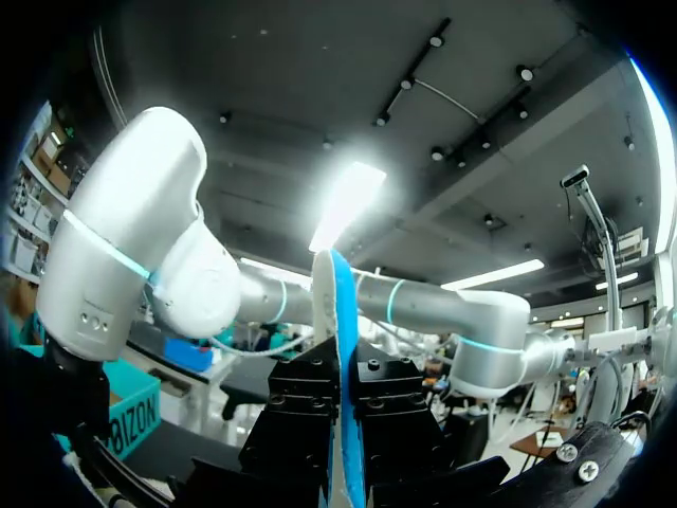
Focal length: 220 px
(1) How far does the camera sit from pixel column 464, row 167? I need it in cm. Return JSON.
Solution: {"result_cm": 155.1}
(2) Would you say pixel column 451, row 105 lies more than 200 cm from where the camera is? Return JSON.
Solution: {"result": false}
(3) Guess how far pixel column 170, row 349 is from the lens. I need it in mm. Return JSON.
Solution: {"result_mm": 1048}
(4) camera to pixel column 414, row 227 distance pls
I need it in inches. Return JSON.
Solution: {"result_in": 99.0}
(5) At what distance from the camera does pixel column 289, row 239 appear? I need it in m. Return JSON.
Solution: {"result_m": 3.848}
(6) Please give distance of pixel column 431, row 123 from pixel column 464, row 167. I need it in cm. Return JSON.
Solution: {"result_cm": 45.9}
